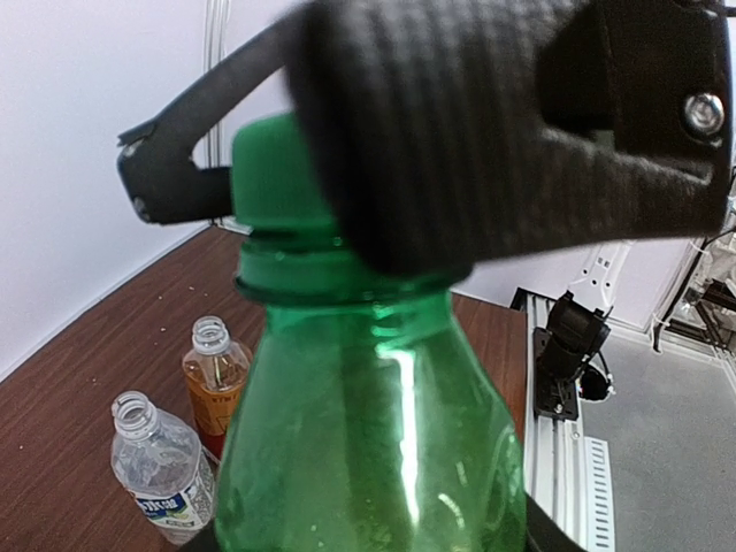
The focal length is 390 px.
Operator: how far apart pixel (56,170) and the green cap seen at (276,173)
(Unit: cm) A rough figure will do.
Robot: 63 cm
Operator: quick check: pixel (56,170) or the green cap seen at (276,173) closer to cam?
Robot: the green cap seen at (276,173)
Operator: For the log: distance between pixel (635,344) and pixel (666,339)? (Unit: cm) A rough figure will do.
Robot: 11 cm
